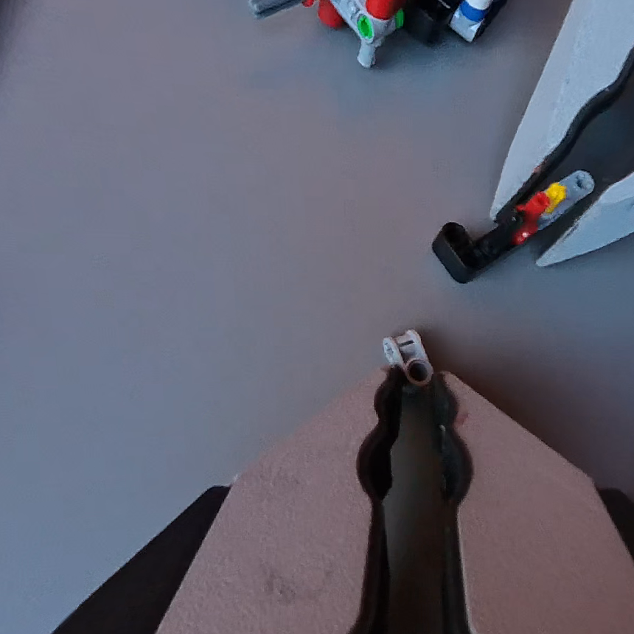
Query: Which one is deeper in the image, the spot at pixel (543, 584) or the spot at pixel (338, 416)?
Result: The spot at pixel (338, 416).
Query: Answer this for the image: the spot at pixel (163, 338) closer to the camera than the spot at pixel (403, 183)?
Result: Yes.
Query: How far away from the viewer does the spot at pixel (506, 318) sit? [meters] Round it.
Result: 0.17 m.
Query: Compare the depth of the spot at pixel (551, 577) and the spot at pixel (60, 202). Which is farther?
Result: The spot at pixel (60, 202).
